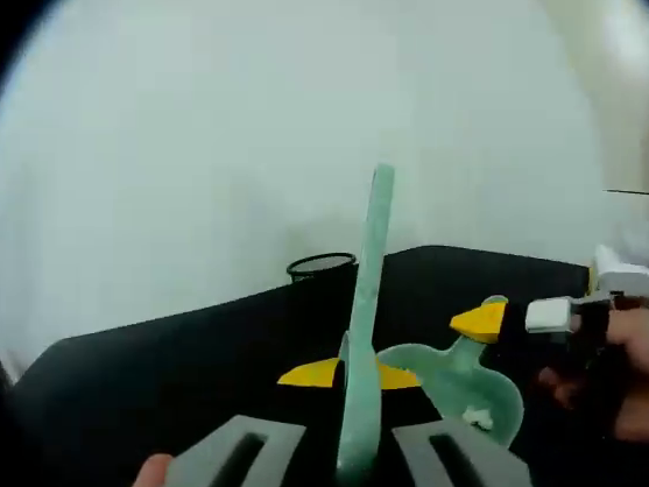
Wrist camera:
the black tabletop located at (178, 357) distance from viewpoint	0.29m.
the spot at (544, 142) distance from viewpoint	0.30m.
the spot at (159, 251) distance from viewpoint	0.45m.
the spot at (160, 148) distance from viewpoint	0.43m.
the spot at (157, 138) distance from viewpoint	0.42m.
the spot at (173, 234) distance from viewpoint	0.46m.
